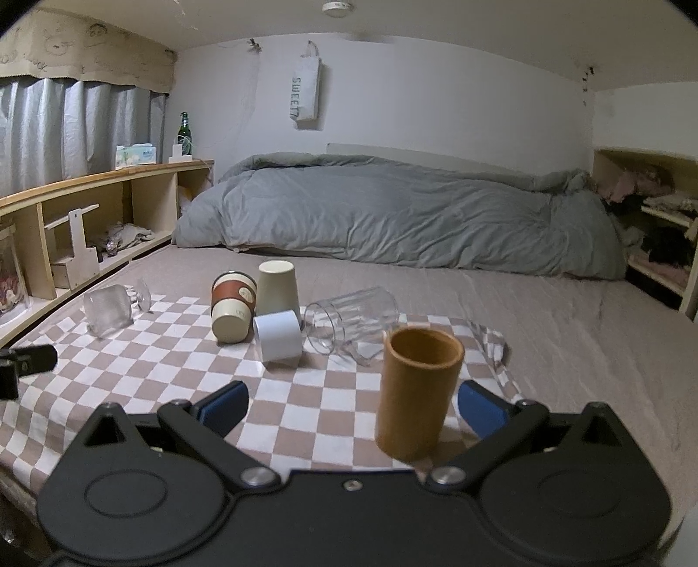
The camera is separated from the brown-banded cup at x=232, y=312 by 44.5 centimeters.
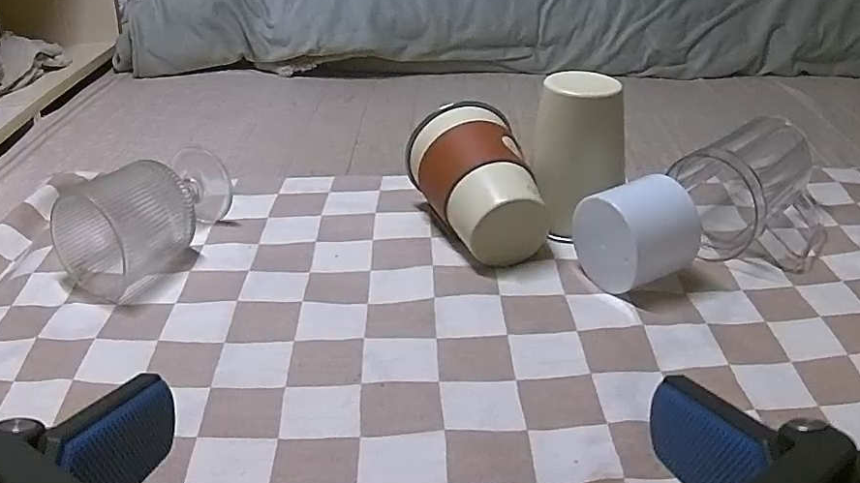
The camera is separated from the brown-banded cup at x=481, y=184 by 45.6 centimeters.
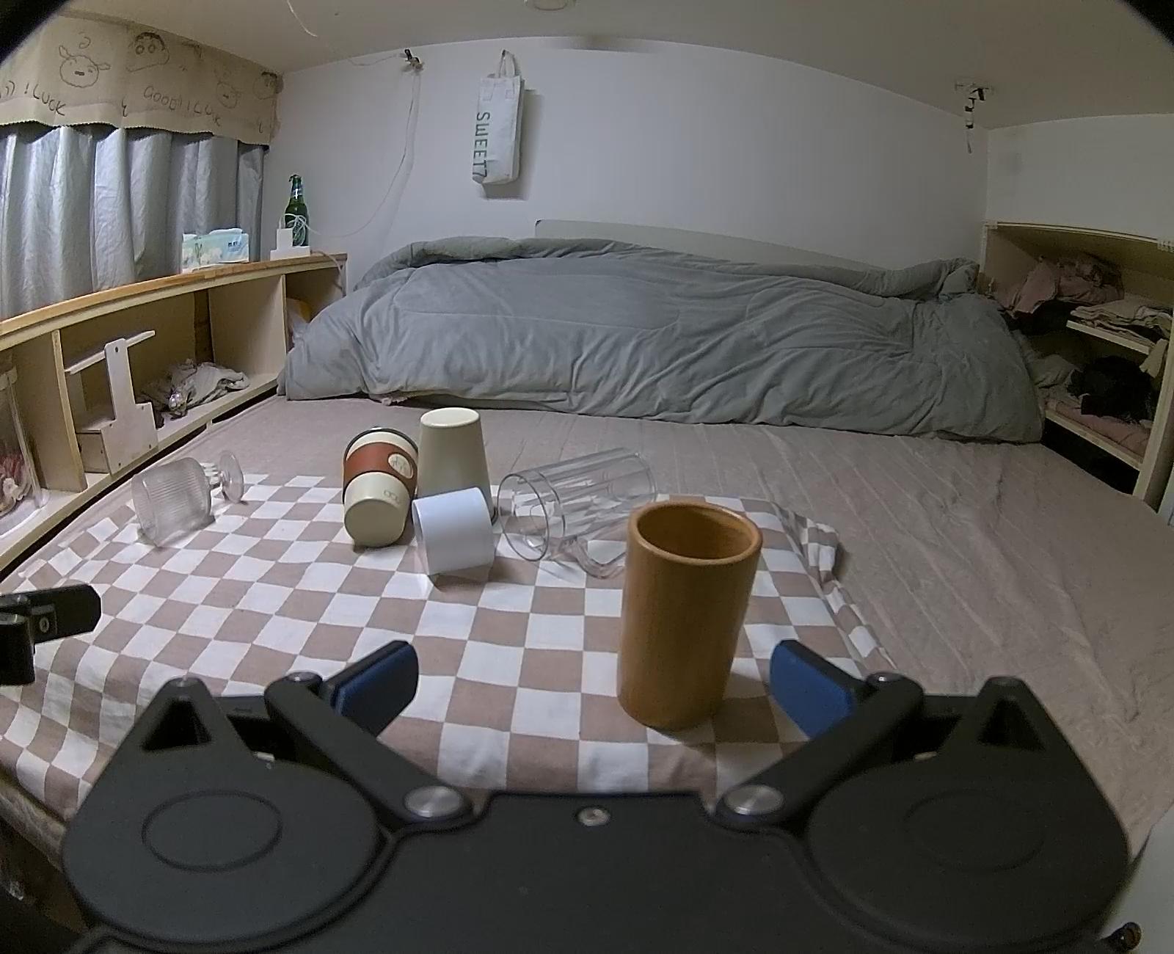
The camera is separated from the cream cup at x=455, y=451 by 47.3 centimeters.
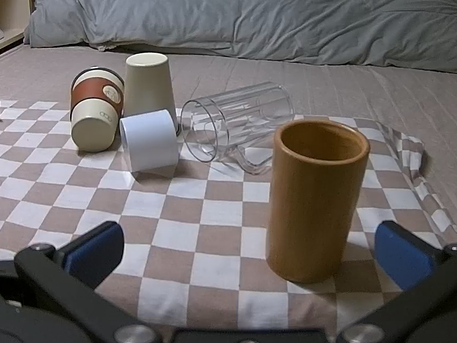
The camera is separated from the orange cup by 26.5 centimeters.
